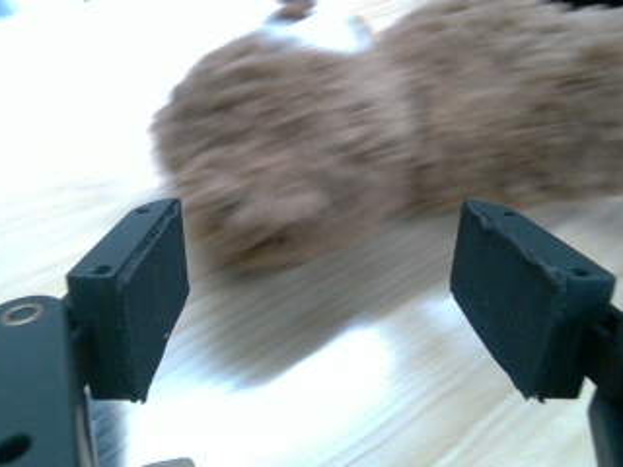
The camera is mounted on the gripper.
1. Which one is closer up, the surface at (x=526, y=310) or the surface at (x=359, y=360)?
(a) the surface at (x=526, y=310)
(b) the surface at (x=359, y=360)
(a)
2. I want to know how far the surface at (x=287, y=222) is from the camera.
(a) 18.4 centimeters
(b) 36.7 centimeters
(a)
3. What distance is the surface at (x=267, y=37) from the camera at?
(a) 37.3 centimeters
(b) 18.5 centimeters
(b)
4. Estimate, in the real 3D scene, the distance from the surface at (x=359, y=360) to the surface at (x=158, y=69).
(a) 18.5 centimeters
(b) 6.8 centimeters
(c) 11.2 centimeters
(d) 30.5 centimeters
(d)
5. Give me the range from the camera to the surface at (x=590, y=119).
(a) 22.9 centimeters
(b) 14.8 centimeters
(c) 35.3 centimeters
(a)
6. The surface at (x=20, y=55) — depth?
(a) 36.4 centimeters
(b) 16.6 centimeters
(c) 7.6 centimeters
(a)
